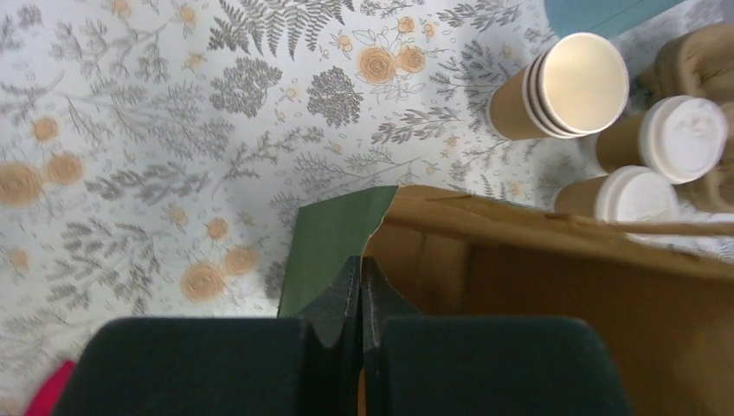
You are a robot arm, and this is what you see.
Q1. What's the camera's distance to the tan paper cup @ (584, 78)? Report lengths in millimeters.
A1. 322 millimeters

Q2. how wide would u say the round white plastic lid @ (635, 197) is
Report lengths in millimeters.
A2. 53 millimeters

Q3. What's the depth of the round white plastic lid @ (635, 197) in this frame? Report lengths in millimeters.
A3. 354 millimeters

